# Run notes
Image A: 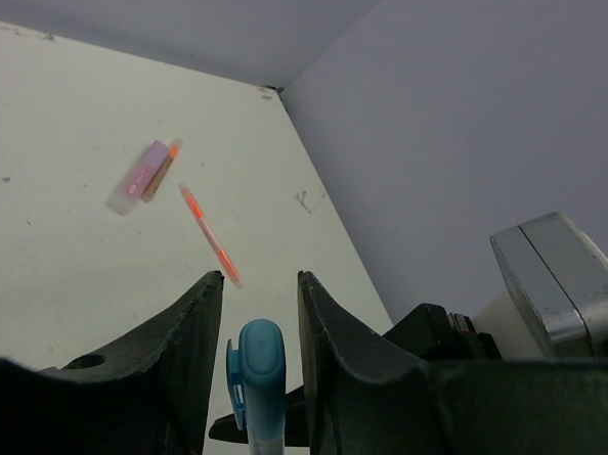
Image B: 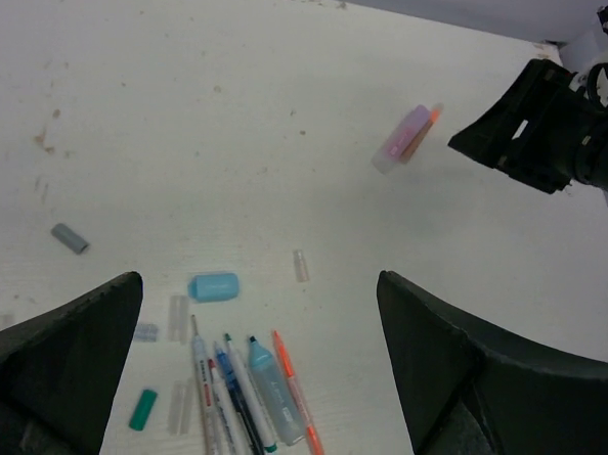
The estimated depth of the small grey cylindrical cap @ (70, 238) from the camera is 0.34 m.
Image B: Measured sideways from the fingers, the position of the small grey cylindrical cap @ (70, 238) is 0.18 m left.
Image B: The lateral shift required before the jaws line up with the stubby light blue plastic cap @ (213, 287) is 0.06 m left.
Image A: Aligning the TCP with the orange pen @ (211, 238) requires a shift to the left.
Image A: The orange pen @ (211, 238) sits 0.50 m from the camera.
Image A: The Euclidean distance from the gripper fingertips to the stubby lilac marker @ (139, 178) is 0.35 m.
